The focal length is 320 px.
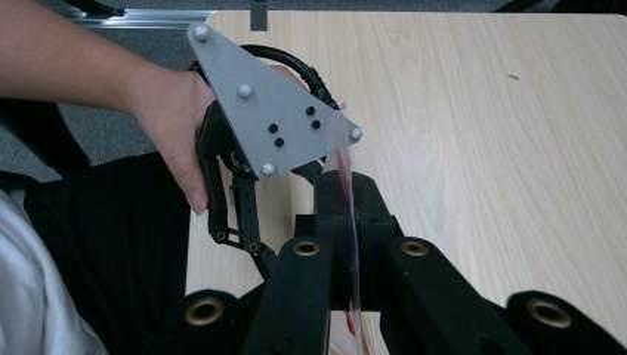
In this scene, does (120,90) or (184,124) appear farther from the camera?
(120,90)

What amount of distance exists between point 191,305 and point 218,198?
0.142 metres

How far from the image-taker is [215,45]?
13.8 centimetres

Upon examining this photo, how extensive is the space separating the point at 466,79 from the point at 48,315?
490 millimetres

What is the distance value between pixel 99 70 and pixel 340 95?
230 mm

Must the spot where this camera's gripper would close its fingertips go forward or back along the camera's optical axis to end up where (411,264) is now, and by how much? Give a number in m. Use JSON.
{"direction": "back", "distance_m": 0.044}

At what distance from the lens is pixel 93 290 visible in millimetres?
318

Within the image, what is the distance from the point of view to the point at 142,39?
113.7 centimetres

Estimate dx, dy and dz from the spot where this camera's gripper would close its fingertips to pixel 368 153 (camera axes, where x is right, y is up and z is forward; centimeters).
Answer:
(5.1, 3.5, 22.6)

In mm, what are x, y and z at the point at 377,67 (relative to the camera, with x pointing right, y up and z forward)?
(78, 133, 383)

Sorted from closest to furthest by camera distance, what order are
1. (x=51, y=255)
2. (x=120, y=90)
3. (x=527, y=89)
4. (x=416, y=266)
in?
1. (x=416, y=266)
2. (x=120, y=90)
3. (x=51, y=255)
4. (x=527, y=89)

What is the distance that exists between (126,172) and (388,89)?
0.323 m

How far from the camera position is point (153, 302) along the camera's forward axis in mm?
343

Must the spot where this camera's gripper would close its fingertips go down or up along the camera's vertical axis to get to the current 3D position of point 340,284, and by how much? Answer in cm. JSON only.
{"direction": "down", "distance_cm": 2.0}

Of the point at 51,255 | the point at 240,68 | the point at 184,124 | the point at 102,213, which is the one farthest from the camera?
the point at 102,213

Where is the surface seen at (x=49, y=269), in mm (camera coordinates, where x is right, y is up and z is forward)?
(-240, -84, 290)

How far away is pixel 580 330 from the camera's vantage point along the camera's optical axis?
0.053m

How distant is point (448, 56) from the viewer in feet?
1.302

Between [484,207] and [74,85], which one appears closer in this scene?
[74,85]

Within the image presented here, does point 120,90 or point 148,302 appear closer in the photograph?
point 120,90

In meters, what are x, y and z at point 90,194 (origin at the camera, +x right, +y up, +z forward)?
(-0.249, -0.018, 0.359)

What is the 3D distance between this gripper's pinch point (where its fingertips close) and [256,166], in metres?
0.064

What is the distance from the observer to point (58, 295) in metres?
0.282

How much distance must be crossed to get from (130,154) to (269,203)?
86.0 centimetres

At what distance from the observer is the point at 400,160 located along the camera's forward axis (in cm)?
33.7

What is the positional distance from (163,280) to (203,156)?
0.715ft

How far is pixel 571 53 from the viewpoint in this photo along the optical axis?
0.413 metres
